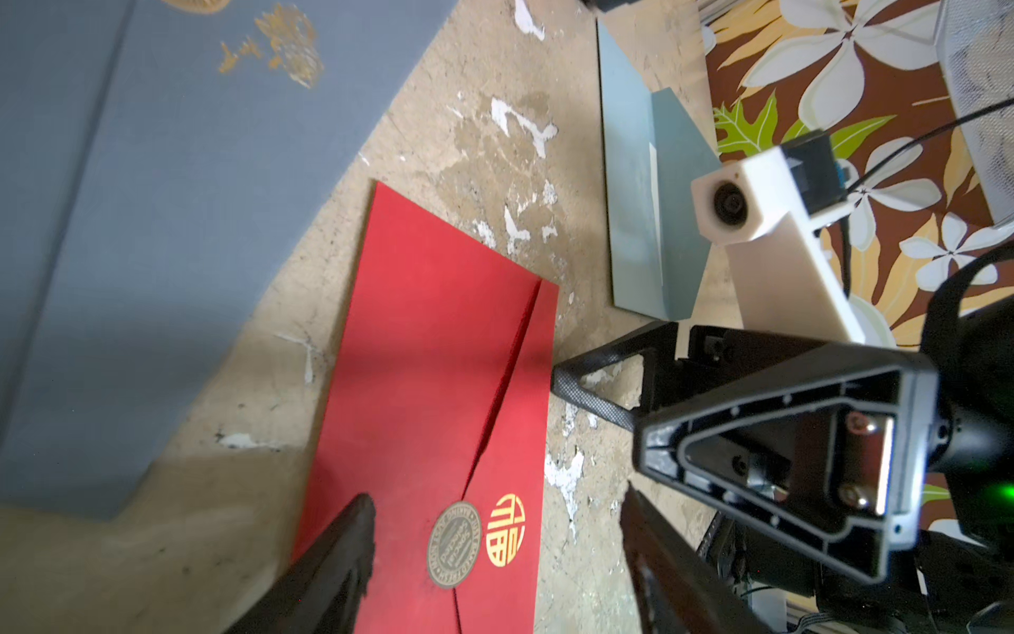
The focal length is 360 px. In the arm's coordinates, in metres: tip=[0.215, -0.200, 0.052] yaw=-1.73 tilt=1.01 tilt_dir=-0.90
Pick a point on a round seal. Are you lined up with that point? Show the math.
Round seal: at (456, 538)
Spot straight below the gripper: (416, 485)
Error right in the picture: about 0.017 m
Error up in the picture: about -0.020 m
Picture right, in the arm's axes = (cos(yaw), sin(yaw)) = (cos(-1.73), sin(-1.73)) = (-0.159, -0.987)
Picture up, in the arm's axes = (-sin(yaw), cos(yaw)) = (0.987, -0.159)
Move = error right * picture right + error up * picture up = 0.017 * (-0.159, -0.987) + (-0.020) * (0.987, -0.159) = (-0.022, -0.014) m
Target = tip + move = (0.215, -0.200) + (-0.022, -0.014) = (0.193, -0.214) m
Length of the move = sqrt((-0.022)^2 + (-0.014)^2) = 0.026 m
Lined up (within 0.02 m)? 0.026 >= 0.02, so no
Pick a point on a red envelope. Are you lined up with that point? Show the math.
Red envelope: at (438, 401)
Spot straight below the gripper: (416, 485)
Error right in the picture: about 0.008 m
Error up in the picture: about 0.027 m
Picture right, in the arm's axes = (cos(yaw), sin(yaw)) = (cos(-1.73), sin(-1.73)) = (-0.159, -0.987)
Picture up, in the arm's axes = (-sin(yaw), cos(yaw)) = (0.987, -0.159)
Move = error right * picture right + error up * picture up = 0.008 * (-0.159, -0.987) + 0.027 * (0.987, -0.159) = (0.025, -0.012) m
Target = tip + move = (0.215, -0.200) + (0.025, -0.012) = (0.240, -0.212) m
Length of the move = sqrt(0.025^2 + (-0.012)^2) = 0.028 m
Lined up (within 0.02 m)? 0.028 >= 0.02, so no
